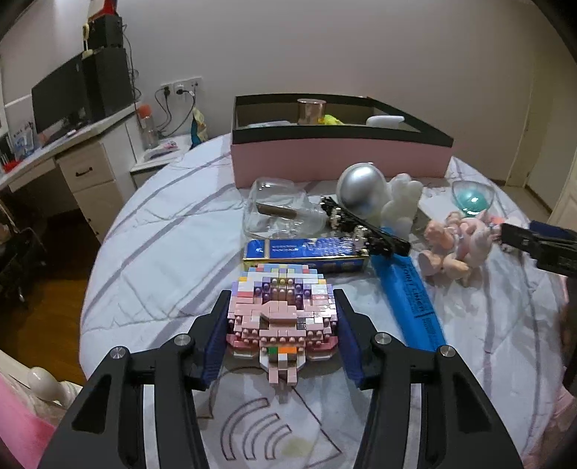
more distant: the spot at pixel (372,178) or the spot at pixel (408,351) ... spot at pixel (372,178)
the spot at pixel (360,148) depth estimate (cm) ... 21
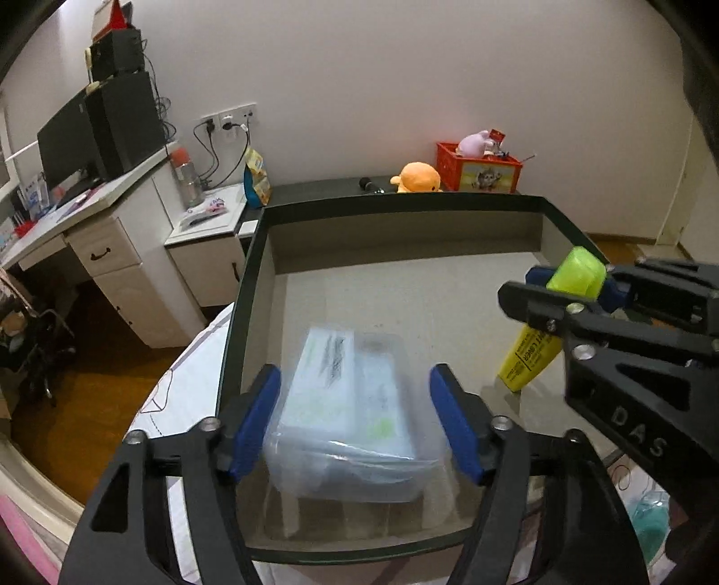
more distant: the spot at pixel (570,207) or the spot at pixel (169,217) ... spot at pixel (570,207)
the spot at pixel (385,523) depth estimate (cm) ... 10
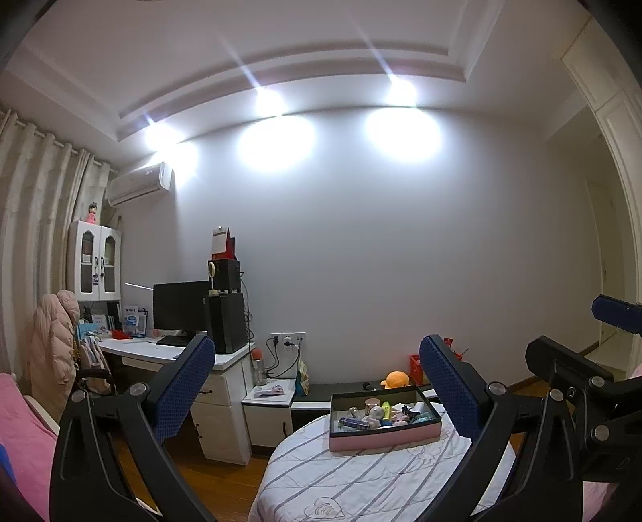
more distant: the spot at pixel (432,175) or the spot at pixel (173,366) ... spot at pixel (432,175)
the spot at pixel (438,421) depth estimate (cm) ... 45
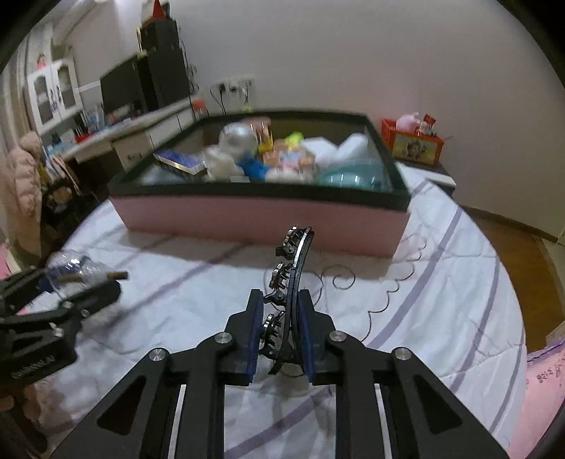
more distant: the spot at pixel (408,142) or the spot at pixel (209,160) ... spot at pixel (408,142)
the spot at pixel (115,370) depth estimate (cm) ... 10
